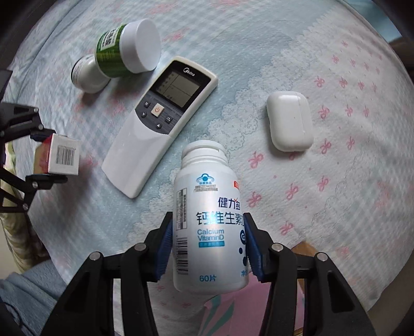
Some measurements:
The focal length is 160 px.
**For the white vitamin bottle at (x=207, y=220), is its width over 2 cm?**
Yes

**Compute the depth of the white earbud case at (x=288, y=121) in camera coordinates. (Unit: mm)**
Looks like 121 mm.

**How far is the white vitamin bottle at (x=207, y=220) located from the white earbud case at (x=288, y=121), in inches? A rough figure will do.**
approx 4 in

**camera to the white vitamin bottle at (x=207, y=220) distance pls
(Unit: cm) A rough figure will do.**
I'd estimate 9 cm.

